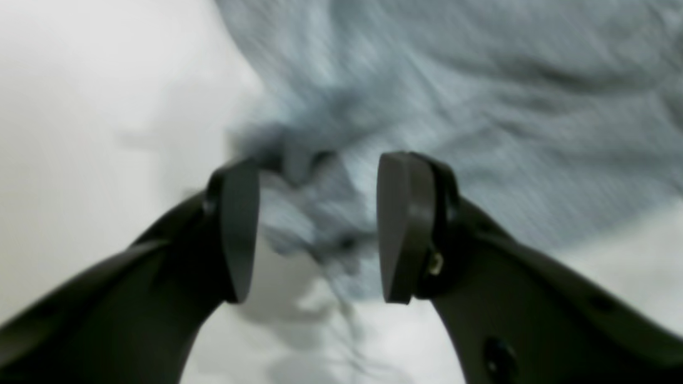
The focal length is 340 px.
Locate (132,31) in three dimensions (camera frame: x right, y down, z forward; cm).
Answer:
(-14.2, -10.9, 22.5)

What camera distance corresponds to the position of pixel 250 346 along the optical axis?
26.4cm

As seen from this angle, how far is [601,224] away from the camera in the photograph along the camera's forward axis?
0.853 feet

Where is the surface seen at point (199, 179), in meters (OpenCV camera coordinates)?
(-0.101, -0.009, 0.237)

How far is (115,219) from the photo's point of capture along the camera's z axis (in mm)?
238

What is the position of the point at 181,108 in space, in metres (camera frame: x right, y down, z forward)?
(-0.111, -0.058, 0.232)

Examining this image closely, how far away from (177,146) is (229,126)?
1.57 inches

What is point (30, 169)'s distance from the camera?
0.229 m

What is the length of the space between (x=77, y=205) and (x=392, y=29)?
0.257 m

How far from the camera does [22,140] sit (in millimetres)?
227

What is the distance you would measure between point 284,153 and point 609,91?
0.779 ft

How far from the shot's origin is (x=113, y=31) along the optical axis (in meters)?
0.225

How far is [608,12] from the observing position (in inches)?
9.57

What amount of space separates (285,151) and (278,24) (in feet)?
0.277

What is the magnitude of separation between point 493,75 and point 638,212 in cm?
14.8

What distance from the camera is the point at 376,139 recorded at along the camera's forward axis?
24.6cm

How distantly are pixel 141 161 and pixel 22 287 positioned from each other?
0.138m

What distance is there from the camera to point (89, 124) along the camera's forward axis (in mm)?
229
